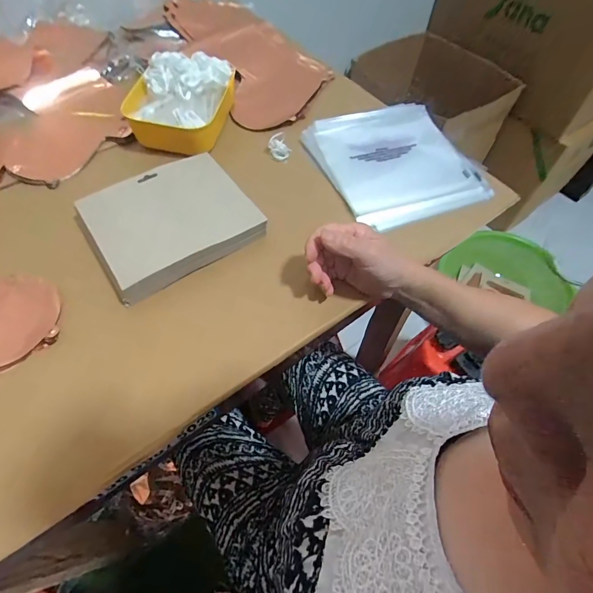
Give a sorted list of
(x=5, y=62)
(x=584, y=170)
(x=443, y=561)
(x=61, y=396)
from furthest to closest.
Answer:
(x=584, y=170), (x=5, y=62), (x=61, y=396), (x=443, y=561)

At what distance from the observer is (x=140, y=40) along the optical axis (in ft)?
2.257

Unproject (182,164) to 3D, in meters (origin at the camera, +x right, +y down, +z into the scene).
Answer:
(-0.159, -0.182, 0.491)

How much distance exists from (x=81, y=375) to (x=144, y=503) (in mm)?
803

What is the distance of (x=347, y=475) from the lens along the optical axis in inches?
10.50

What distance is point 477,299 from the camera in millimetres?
424

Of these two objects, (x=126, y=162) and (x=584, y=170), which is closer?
(x=126, y=162)

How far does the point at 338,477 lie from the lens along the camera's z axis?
0.270 metres

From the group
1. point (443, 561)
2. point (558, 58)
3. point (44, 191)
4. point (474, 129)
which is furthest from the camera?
point (474, 129)

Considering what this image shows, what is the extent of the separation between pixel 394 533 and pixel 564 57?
1540 mm

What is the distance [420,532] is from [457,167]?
20.44 inches

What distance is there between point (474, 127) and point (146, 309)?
4.585 feet

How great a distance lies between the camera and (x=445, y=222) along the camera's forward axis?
0.504 meters

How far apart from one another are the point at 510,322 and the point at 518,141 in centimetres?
140.5

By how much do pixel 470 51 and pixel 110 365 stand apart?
4.152 feet

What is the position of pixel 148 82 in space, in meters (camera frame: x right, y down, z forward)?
(-0.221, -0.319, 0.529)

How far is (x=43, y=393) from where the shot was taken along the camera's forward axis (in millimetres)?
366

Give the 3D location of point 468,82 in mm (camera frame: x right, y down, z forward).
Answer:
(619, -771, 1276)

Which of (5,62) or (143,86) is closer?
(143,86)

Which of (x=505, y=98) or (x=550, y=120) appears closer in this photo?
(x=505, y=98)

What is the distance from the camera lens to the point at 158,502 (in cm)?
100.2

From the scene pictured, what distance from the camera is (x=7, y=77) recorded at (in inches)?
24.19

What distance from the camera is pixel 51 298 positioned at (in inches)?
16.06
